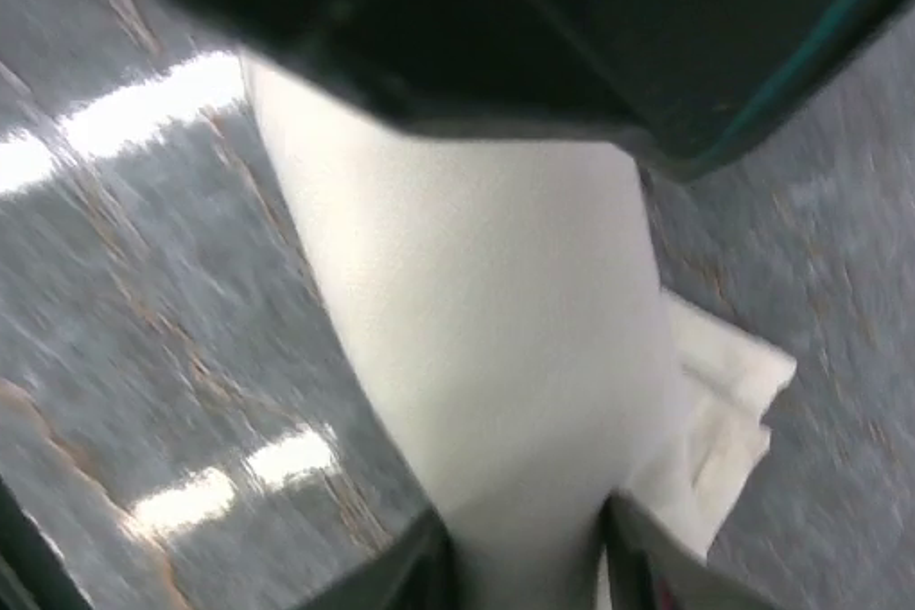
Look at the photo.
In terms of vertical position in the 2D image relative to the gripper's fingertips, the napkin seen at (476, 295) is further up.
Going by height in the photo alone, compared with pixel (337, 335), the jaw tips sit lower.
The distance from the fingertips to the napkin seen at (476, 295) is 0.05 meters.
